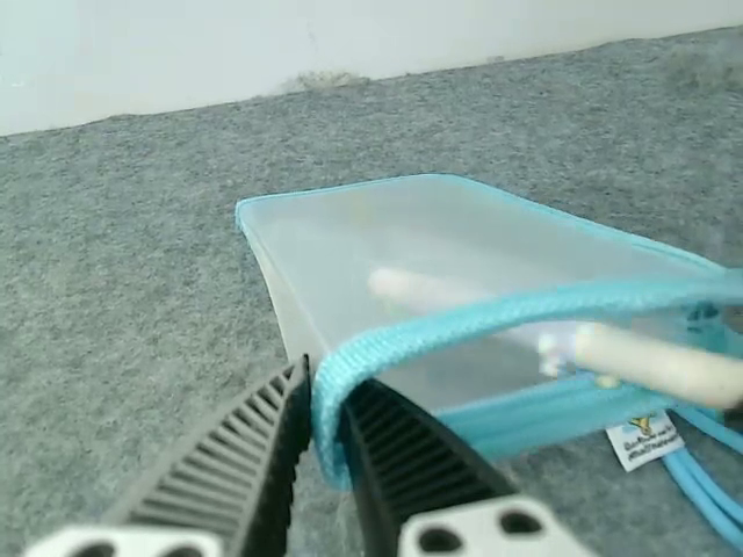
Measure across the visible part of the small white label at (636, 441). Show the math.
Real size ≈ 2.6 cm
Edge pixels: (615, 451), (674, 425)
Size in the image = √((674 − 615)² + (451 − 425)²) = 64 px
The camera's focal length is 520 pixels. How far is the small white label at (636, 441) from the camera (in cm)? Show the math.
Distance = focal length × real size ÷ size in the image = 520 × 2.6 ÷ 64 = 21.1 cm
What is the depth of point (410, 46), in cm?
41.6
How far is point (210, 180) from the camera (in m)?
0.34
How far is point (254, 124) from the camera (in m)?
0.39
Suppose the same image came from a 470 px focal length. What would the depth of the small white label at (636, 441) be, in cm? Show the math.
Distance = focal length × real size ÷ size in the image = 470 × 2.6 ÷ 64 = 19.1 cm
